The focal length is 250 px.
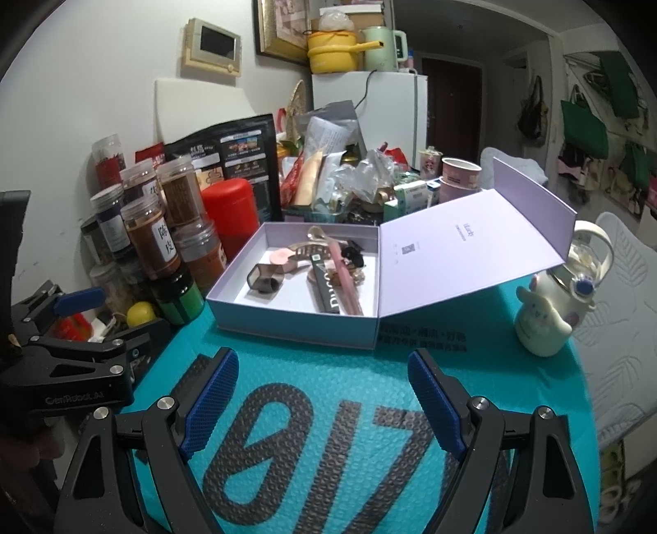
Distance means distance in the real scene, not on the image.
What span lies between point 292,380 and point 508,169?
1.360 ft

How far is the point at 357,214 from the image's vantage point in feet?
2.08

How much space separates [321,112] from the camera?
2.037 ft

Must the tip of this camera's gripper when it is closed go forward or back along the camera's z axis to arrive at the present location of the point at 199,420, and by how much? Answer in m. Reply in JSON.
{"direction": "back", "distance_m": 0.056}

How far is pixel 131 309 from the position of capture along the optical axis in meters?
0.31

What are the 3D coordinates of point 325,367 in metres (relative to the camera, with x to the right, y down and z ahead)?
(0.002, 0.103, 0.288)

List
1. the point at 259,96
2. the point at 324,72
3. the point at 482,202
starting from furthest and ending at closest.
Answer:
the point at 324,72
the point at 259,96
the point at 482,202

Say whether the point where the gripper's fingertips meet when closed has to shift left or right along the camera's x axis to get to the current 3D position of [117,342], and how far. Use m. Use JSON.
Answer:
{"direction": "left", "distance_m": 0.112}

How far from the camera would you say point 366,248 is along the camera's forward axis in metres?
0.47

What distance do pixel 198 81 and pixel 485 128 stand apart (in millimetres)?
3684

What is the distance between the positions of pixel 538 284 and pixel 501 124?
124.09 inches

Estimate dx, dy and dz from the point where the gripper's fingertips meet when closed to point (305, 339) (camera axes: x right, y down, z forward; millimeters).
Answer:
(-24, 38, 185)

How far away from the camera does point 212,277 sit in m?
0.39

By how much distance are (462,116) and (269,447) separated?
13.447 feet

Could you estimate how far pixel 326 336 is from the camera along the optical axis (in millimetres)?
303

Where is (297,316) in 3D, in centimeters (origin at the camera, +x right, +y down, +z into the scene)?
(-3.1, 4.2, 28.9)

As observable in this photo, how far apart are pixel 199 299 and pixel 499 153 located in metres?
1.03

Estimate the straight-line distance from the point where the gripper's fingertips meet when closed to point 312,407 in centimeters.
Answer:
15.6

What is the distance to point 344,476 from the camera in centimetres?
18.5

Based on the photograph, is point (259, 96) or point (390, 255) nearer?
point (390, 255)

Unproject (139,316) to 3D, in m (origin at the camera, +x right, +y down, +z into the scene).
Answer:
(-0.282, 0.056, 0.310)

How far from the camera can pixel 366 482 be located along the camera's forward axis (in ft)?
0.58

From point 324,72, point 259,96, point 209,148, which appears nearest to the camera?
point 209,148

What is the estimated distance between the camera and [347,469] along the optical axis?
19.1 centimetres

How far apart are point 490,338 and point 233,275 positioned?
1.297ft

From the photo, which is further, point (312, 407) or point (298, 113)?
point (298, 113)

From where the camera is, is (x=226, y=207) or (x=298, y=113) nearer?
(x=226, y=207)
